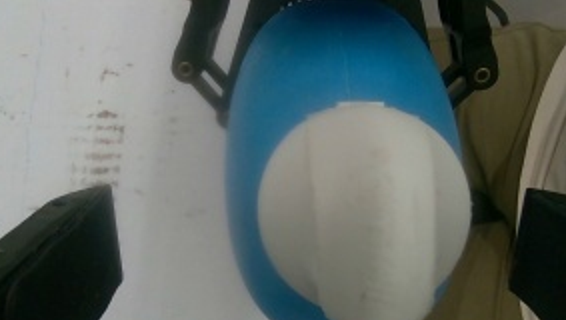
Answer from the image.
Range to the cap @ <365, 221>? Answer: 58 millimetres
Find the distance between the spot at pixel <277, 237> and the camera. Answer: 65 millimetres
the depth at the bottle @ <335, 63>? Answer: 76 millimetres
